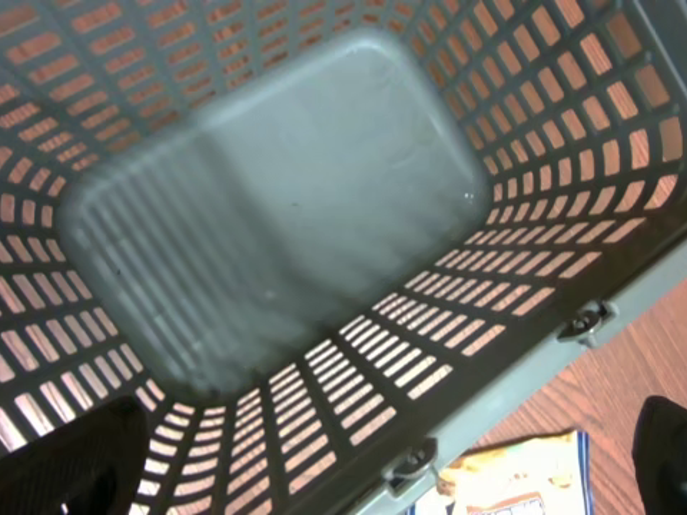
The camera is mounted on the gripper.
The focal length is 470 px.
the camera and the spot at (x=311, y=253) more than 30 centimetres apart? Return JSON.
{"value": true}
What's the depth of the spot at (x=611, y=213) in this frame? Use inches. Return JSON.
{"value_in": 10.9}
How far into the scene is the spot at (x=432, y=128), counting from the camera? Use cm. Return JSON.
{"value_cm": 45.5}
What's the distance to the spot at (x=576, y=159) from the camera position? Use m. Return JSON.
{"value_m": 0.330}
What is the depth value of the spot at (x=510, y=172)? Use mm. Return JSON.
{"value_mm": 418}
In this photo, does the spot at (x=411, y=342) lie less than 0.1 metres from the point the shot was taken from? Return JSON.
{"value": false}
